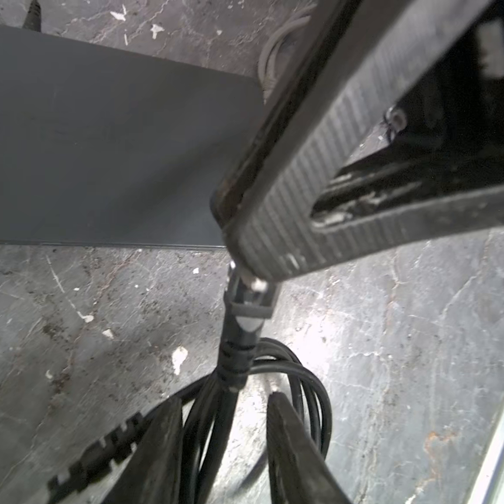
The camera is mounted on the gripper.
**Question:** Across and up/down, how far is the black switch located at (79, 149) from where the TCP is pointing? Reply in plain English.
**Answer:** Shift 6.8 centimetres to the left and 6.4 centimetres up.

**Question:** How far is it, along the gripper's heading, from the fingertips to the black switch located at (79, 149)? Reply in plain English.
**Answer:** 8.6 centimetres ahead.

